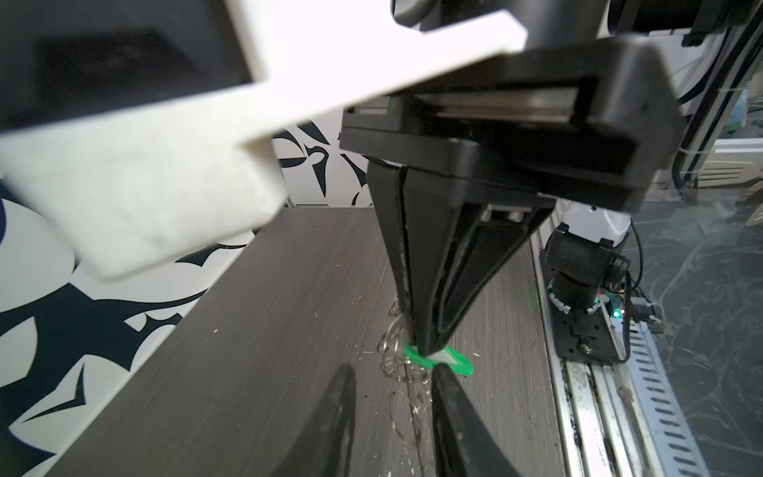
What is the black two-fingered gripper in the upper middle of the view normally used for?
It is normally used for grasping and holding objects so that a robot can move them.
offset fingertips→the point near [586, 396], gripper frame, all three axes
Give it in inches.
right: 10 in; down: 10 in; forward: 6 in
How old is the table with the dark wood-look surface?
The photo can't show how old the table is.
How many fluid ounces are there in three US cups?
24 fluid ounces
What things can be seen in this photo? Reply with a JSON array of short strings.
["black gripper fingers", "robot arm", "small green and white item", "tangled thin strands", "dark wood-look surface", "metal rails", "black and white patterned covering", "cables"]
